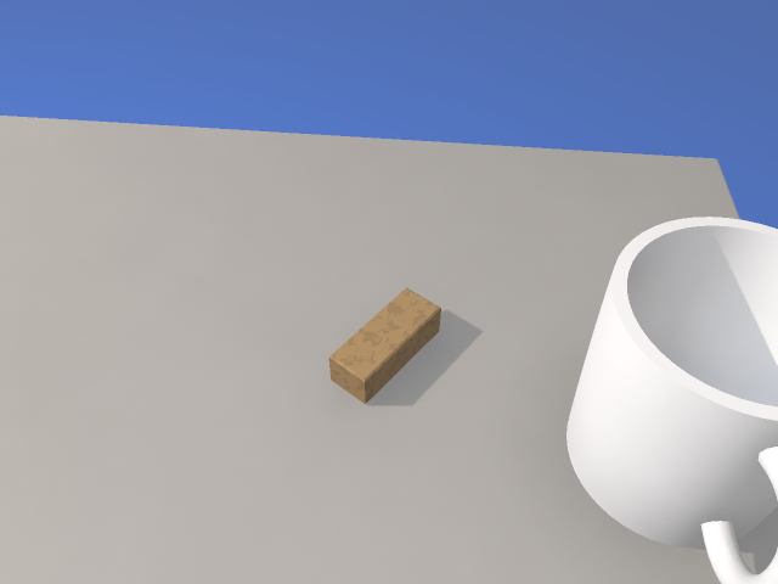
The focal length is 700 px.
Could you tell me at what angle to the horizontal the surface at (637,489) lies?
roughly 88 deg
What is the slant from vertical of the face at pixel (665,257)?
roughly 1 deg
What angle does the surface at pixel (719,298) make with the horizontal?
roughly 89 deg
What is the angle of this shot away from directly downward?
roughly 43 deg
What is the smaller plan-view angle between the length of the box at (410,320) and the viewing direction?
roughly 39 deg
